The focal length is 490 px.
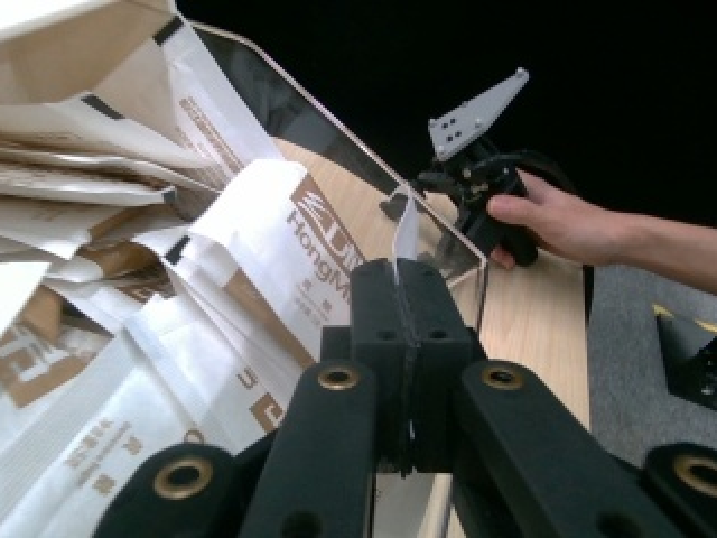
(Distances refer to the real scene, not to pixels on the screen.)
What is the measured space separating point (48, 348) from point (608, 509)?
0.086 m

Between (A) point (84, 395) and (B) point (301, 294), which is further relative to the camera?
(B) point (301, 294)

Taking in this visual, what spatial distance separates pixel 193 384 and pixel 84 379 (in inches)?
0.80

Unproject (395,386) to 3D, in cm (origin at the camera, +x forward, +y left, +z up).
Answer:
(7.9, -0.6, -1.9)

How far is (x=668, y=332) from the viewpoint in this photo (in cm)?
150.5

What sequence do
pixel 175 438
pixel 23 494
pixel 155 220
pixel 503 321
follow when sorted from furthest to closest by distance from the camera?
1. pixel 503 321
2. pixel 155 220
3. pixel 175 438
4. pixel 23 494

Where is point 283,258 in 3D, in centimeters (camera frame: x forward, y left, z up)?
(11.6, 1.8, 0.2)

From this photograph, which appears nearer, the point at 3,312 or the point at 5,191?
the point at 3,312

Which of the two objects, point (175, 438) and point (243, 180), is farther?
point (243, 180)

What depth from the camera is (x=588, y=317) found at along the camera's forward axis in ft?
1.585

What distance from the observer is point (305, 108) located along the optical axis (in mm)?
131

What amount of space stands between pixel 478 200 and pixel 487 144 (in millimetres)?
46

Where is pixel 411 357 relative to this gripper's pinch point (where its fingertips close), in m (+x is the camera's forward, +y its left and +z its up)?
(-0.034, -0.001, -0.008)

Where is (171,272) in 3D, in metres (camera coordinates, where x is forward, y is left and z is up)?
(0.104, 0.041, -0.001)

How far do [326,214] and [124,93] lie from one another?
67 millimetres

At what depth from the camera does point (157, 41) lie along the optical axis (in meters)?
0.124

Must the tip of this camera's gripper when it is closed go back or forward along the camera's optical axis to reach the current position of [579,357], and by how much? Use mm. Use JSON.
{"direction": "forward", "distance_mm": 294}

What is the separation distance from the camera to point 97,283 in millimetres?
109

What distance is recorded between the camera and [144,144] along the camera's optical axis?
4.42 inches

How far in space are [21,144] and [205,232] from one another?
0.051 m

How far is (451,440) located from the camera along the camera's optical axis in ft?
0.262

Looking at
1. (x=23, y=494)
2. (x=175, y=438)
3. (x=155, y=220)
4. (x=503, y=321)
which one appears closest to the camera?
(x=23, y=494)

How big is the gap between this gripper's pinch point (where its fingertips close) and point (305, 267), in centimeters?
2.2

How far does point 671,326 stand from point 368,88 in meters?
1.380

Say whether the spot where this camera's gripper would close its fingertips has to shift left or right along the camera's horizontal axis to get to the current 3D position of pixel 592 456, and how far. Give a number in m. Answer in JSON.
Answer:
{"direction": "right", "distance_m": 0.020}

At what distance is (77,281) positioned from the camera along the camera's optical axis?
104 mm

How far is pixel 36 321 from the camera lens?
9.3 cm
